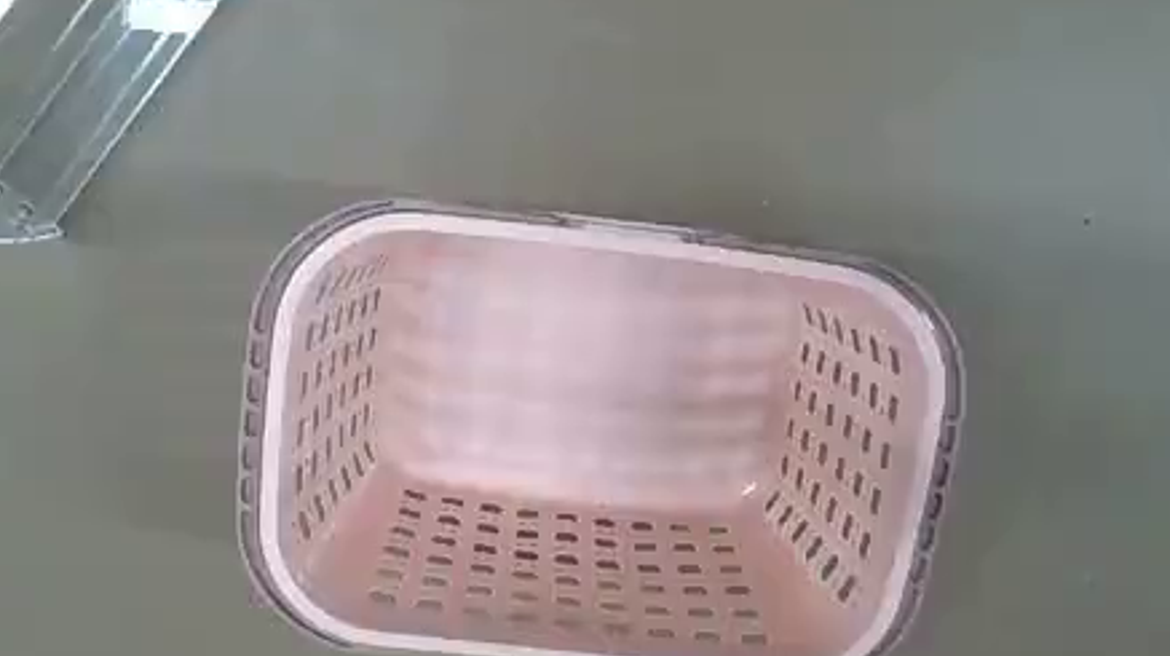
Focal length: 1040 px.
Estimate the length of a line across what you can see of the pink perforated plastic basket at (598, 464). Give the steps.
Physical size ≈ 29.8 cm
Edges: (242, 410), (946, 481)
Size in pixels = √((946 - 242)² + (481 - 410)²) = 708 px
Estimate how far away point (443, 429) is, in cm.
61.1
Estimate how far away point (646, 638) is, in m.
0.484
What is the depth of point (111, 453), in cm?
61.7
